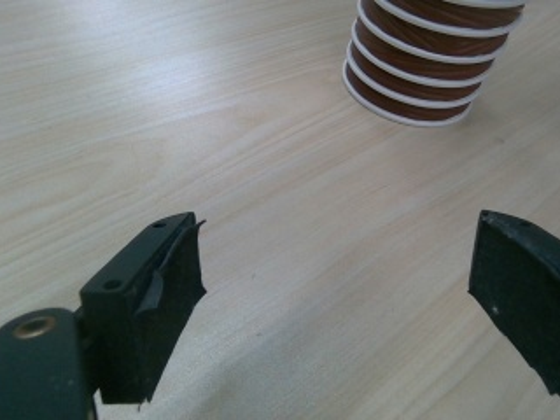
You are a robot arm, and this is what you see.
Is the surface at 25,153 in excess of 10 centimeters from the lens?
yes

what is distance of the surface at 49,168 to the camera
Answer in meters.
0.186 meters

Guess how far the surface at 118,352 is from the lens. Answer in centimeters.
6.7 centimeters

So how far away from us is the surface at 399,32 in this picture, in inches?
7.6 inches

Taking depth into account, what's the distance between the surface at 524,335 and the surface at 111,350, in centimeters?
8.1 centimeters

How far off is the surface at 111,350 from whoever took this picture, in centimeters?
6.7 centimeters

